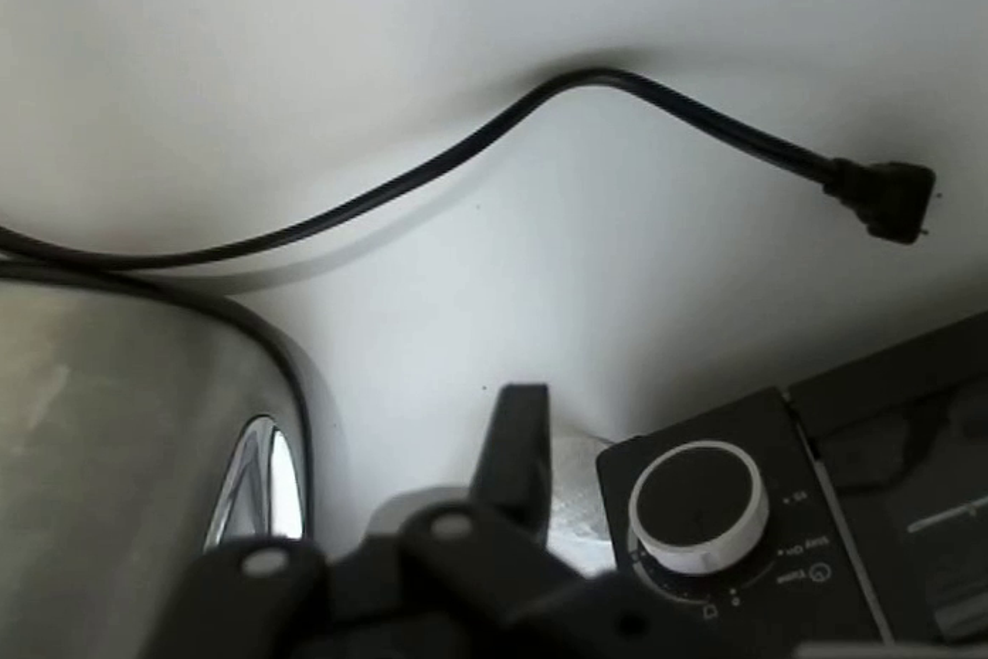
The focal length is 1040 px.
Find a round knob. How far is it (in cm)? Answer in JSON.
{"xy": [696, 495], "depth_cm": 31.3}
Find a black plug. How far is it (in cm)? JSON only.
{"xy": [886, 190], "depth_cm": 32.2}
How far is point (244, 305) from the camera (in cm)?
34.5
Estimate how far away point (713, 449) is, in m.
0.322
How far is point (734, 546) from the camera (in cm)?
30.1
